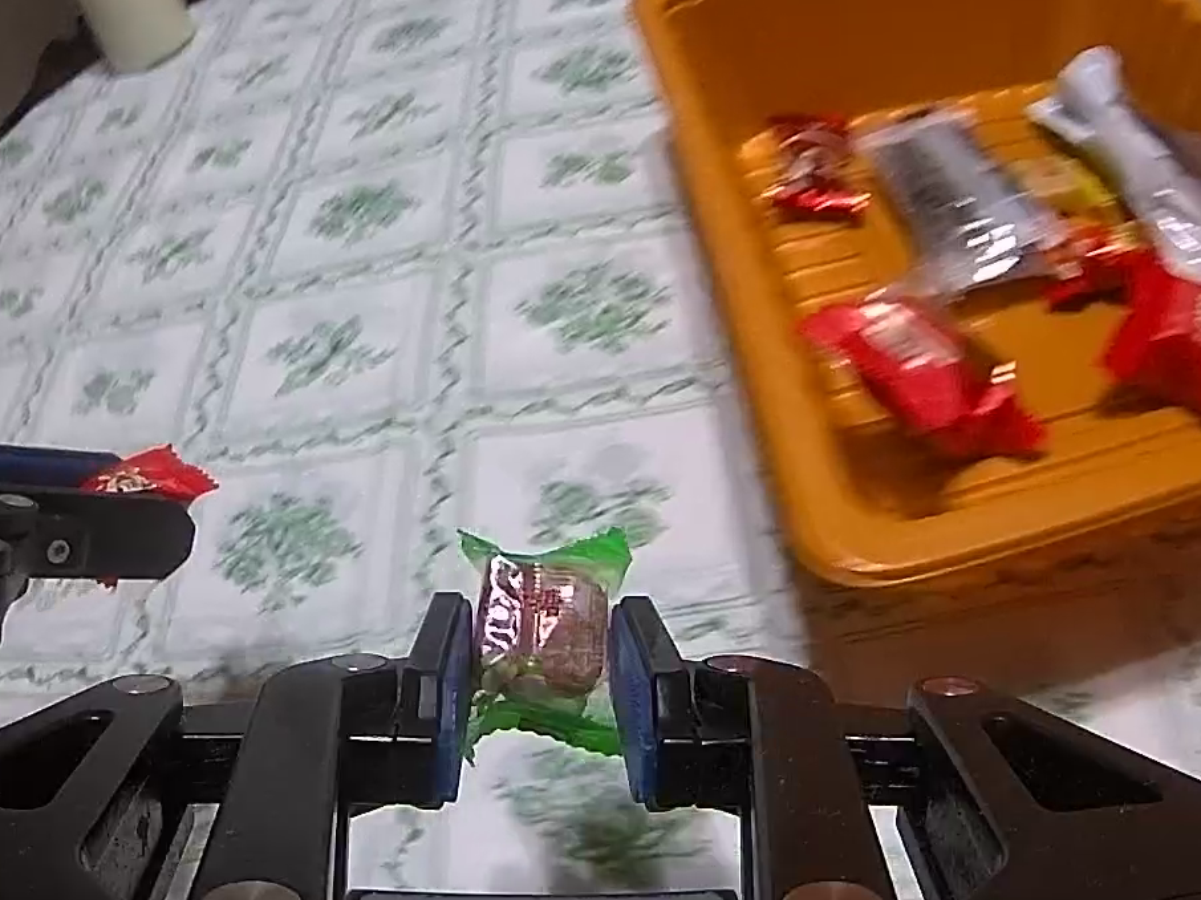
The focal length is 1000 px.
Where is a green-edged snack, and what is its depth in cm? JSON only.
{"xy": [539, 604], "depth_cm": 13.4}
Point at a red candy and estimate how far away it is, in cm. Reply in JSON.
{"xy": [915, 359], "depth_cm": 23.5}
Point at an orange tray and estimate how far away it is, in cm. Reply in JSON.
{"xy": [974, 17], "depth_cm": 35.9}
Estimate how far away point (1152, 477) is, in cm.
17.2
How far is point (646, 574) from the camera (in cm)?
26.6
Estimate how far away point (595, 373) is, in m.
0.32
